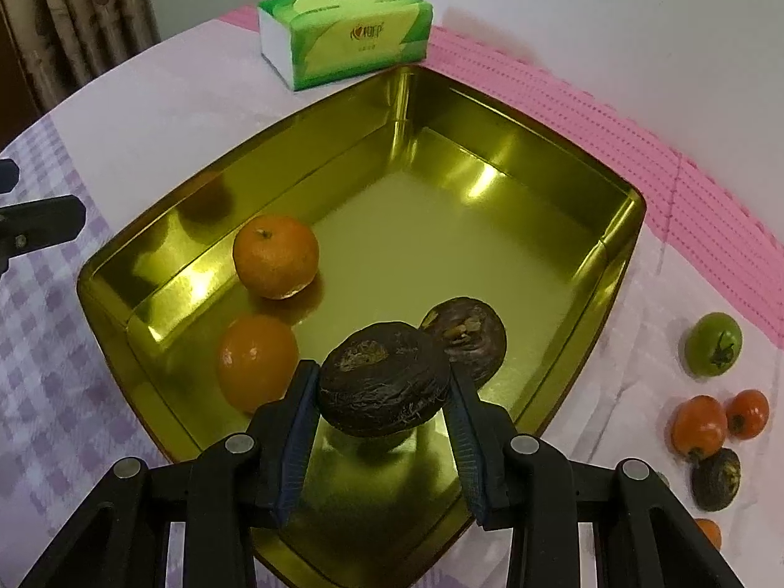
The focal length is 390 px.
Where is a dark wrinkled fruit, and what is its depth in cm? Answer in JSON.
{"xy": [383, 382], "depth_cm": 9.9}
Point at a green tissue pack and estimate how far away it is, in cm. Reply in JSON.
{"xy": [317, 35], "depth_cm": 25.5}
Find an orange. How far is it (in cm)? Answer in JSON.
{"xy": [258, 351], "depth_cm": 13.9}
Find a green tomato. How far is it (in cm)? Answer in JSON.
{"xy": [706, 345], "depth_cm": 15.5}
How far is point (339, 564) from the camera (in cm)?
12.1
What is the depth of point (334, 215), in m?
0.217
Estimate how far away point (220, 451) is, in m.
0.073
